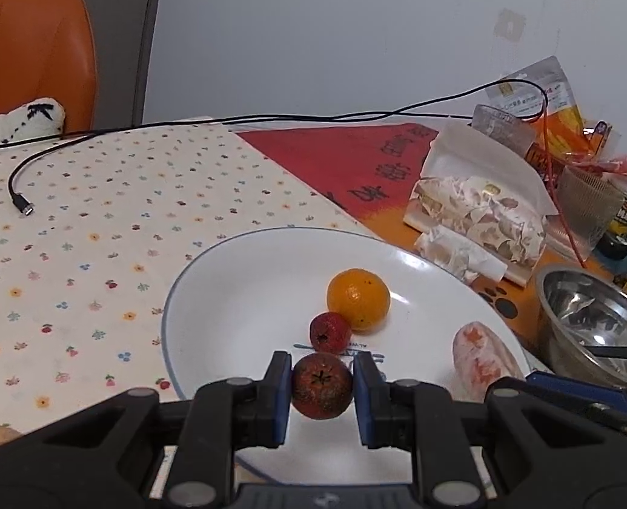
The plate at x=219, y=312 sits 9.8 inches from the camera.
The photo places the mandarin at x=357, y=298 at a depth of 10.5 inches.
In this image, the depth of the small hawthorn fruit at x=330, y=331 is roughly 9.9 inches.
